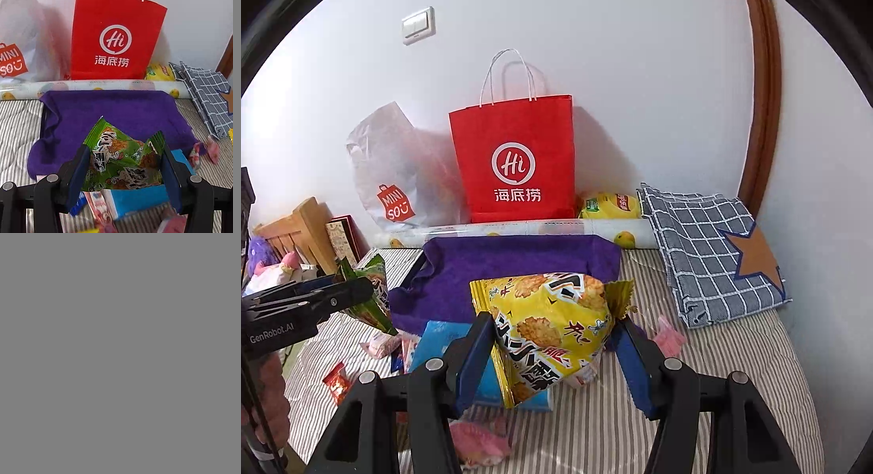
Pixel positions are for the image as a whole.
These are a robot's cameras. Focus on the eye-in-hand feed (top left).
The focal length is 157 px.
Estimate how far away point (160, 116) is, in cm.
41.7
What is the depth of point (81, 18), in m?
0.319
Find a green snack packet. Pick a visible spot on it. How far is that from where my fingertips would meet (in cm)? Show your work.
Where the fingertips would meet: pixel (124, 149), depth ≈ 13.1 cm
Green snack packet: pixel (124, 159), depth ≈ 9.8 cm
Ahead = object depth - fingertip depth = 9.8 - 13.1 = -3.3 cm
Right of the fingertips ≈ 0.0 cm
Down from the fingertips ≈ -0.2 cm
Total distance = √(ahead² + right² + down²) = √((-3.3)² + 0.0² + (-0.2)²) = 3.3 cm
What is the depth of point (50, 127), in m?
0.299
